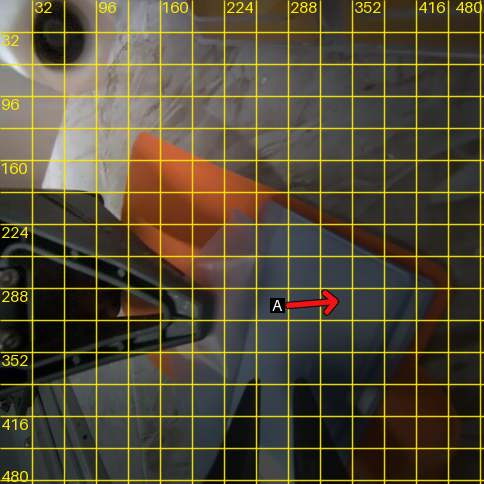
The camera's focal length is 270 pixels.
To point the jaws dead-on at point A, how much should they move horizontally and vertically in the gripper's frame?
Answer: Go 22 mm to the right and 24 mm up.
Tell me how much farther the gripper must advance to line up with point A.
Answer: That'd be 18 mm.
